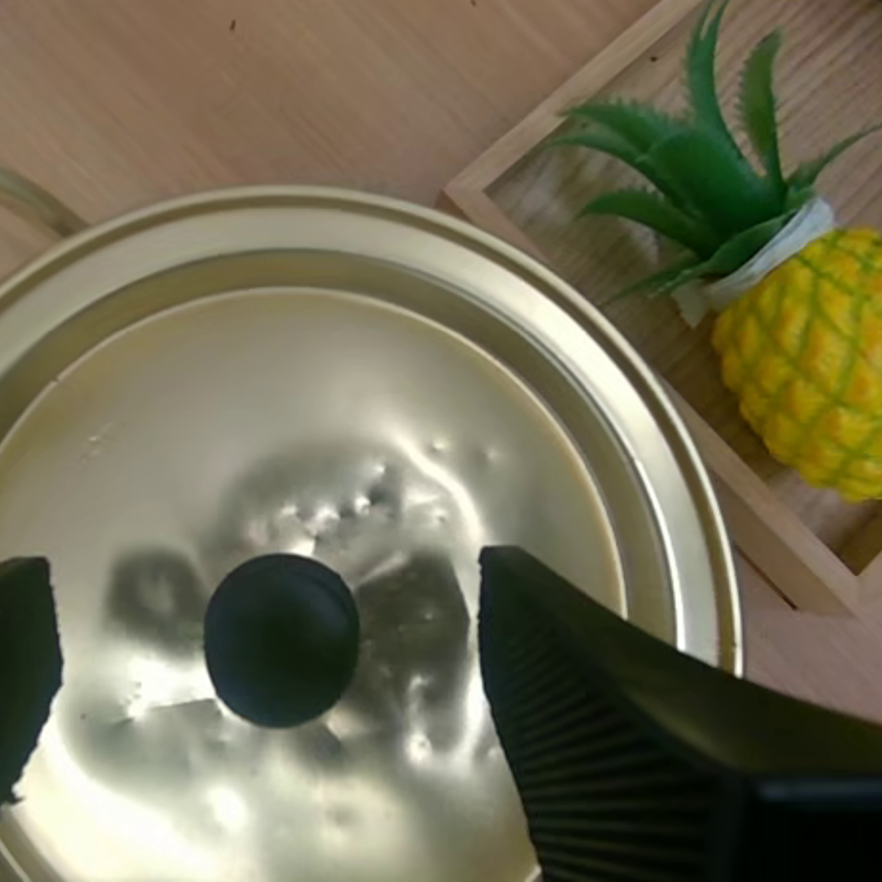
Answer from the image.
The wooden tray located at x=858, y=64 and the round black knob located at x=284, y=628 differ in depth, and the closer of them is the round black knob.
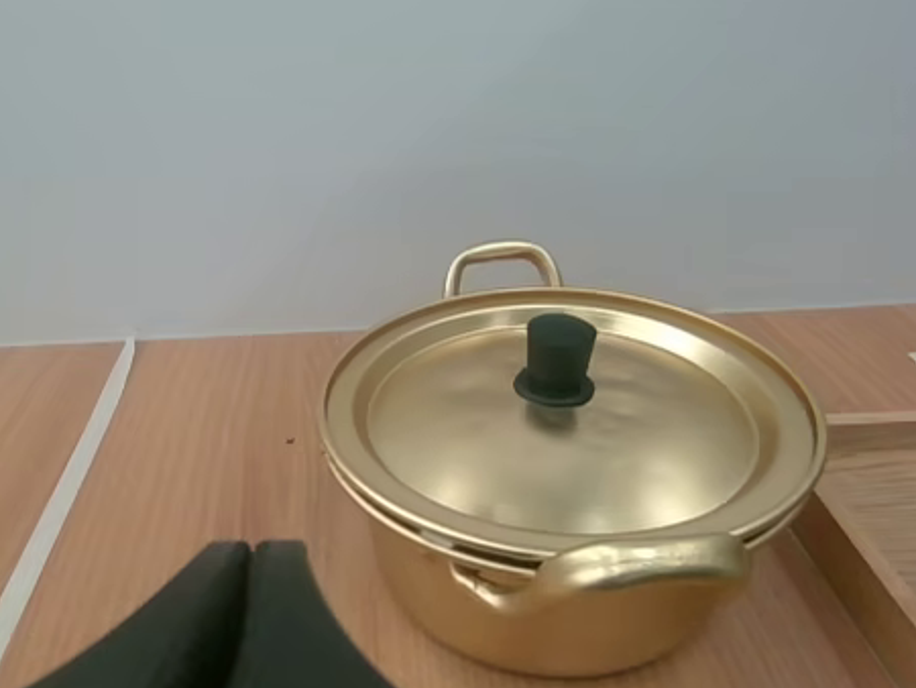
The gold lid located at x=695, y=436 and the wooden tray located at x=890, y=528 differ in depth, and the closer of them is the gold lid.
